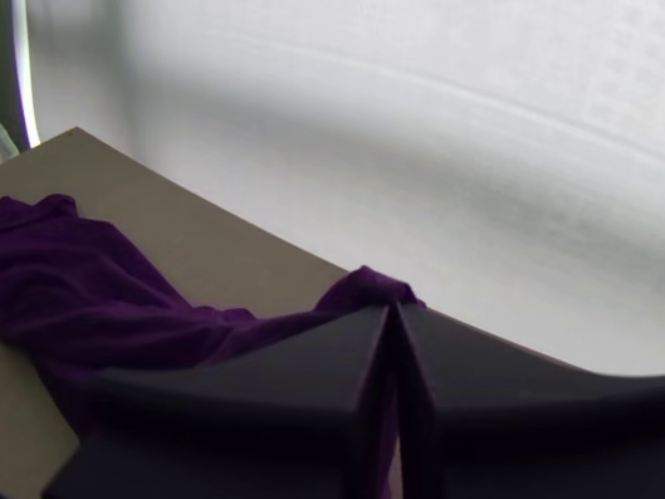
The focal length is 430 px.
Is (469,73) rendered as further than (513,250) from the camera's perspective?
No

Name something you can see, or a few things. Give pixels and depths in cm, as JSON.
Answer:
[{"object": "shirt", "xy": [93, 289], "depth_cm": 36.9}]

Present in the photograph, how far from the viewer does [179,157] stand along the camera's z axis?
67.0cm

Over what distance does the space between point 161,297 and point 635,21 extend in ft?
1.610

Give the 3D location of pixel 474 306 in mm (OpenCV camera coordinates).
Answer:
(177, 74, 523)

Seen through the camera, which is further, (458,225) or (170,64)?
(170,64)

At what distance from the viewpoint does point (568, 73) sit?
1.062ft

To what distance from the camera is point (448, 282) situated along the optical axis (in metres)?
0.525

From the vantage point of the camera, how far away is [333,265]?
19.24 inches

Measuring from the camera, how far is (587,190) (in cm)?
37.4

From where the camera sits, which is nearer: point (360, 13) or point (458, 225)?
point (360, 13)

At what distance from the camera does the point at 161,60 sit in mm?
580

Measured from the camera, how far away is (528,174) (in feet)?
1.310

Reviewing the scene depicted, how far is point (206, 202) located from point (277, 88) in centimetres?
17.7

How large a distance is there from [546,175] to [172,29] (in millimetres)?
532

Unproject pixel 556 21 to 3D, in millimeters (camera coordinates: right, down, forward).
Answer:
(193, -199, 304)

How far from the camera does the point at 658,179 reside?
326mm

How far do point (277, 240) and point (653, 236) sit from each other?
1.396ft
